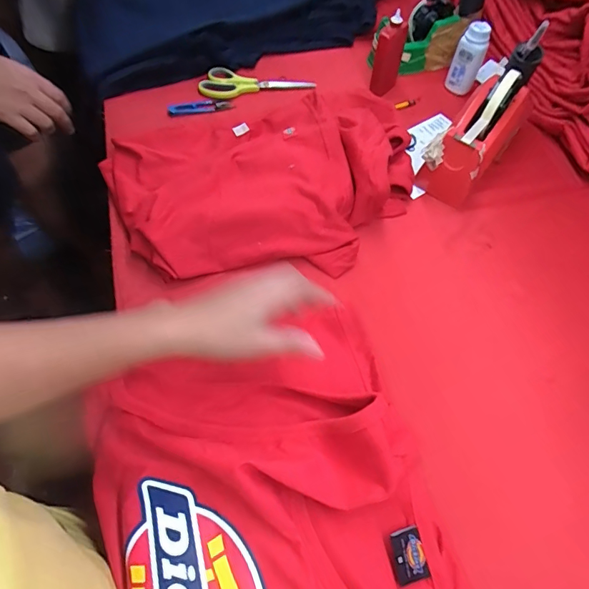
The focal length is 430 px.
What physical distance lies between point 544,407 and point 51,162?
112.0cm

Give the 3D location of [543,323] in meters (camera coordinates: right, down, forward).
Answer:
(0.298, 0.035, 0.509)

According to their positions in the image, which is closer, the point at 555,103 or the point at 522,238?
the point at 522,238

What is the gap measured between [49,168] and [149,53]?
1.776ft

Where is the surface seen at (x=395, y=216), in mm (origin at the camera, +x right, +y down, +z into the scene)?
(138, -107, 580)

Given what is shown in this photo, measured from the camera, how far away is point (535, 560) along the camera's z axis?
15.44 inches

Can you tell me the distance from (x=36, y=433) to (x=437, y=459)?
0.477 m

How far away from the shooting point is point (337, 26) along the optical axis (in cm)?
76.7

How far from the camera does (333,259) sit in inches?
20.60

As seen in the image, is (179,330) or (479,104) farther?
(479,104)

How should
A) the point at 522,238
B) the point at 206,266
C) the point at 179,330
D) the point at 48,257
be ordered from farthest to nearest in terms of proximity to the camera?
the point at 48,257 → the point at 522,238 → the point at 206,266 → the point at 179,330

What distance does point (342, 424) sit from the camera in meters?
0.393

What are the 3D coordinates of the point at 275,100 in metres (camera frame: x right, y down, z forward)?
(-0.030, -0.306, 0.670)

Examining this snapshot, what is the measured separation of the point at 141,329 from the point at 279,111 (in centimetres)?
43.7

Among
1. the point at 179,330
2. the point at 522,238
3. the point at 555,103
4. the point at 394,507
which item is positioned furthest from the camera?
the point at 555,103

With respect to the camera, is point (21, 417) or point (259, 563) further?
point (21, 417)

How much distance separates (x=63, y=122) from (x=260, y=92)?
0.301m

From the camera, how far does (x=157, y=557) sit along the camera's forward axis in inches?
14.51

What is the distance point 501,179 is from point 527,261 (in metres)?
0.145

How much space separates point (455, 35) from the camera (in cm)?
70.8

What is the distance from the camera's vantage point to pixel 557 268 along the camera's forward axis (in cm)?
54.6

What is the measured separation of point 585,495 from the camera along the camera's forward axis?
16.70 inches

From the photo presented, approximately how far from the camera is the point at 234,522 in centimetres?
38.5
